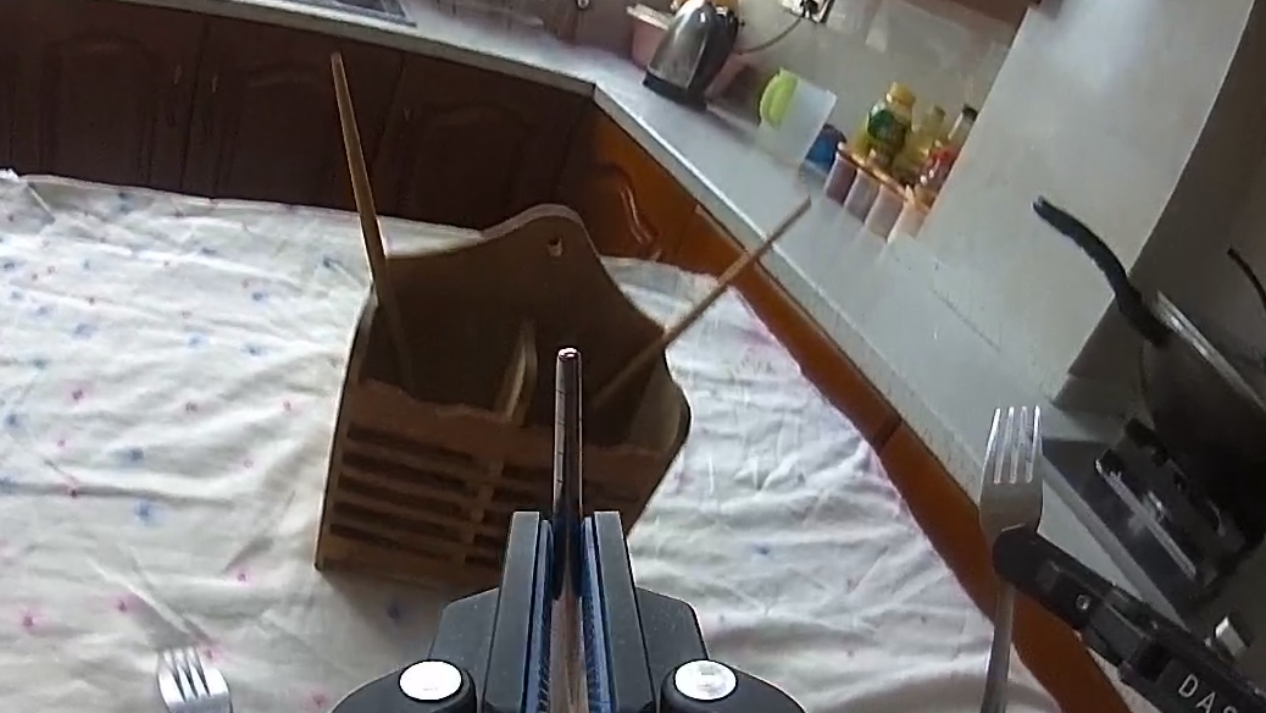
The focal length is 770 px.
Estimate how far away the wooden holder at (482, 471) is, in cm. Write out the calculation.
Actual size ≈ 15.5 cm
Edges: (346, 374), (687, 426)
Size in pixels = √((687 - 346)² + (426 - 374)²) = 345 px
Depth = focal length × actual size / size in pixels = 770 × 15.5 / 345 = 34.6 cm
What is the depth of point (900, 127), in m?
1.480
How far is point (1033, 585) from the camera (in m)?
0.195
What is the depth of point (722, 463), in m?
0.556
